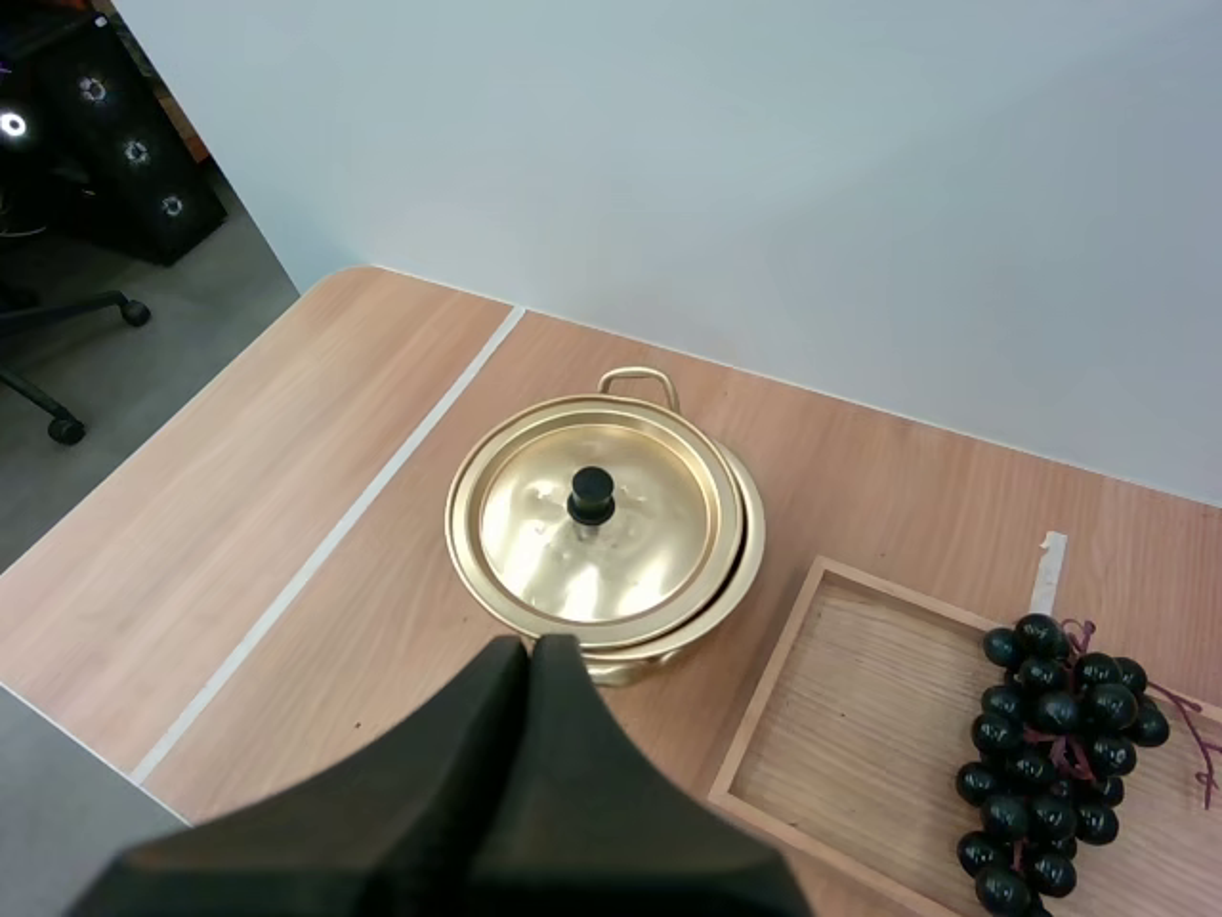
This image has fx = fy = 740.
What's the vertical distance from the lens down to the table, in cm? ~42.8 cm
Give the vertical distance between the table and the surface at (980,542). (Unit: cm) ~0.0 cm
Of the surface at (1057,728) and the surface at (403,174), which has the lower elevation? the surface at (1057,728)
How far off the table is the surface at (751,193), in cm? ~16.1 cm
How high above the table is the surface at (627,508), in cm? ~7.6 cm
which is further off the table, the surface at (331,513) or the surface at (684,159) the surface at (684,159)
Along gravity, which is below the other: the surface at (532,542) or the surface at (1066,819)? the surface at (1066,819)
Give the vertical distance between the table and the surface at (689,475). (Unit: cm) ~7.0 cm
